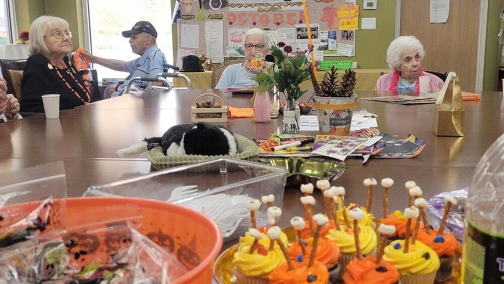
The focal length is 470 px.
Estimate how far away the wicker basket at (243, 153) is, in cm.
104.1
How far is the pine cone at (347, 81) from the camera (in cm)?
137.0
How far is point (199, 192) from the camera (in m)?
0.762
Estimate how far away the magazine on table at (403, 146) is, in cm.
120.0
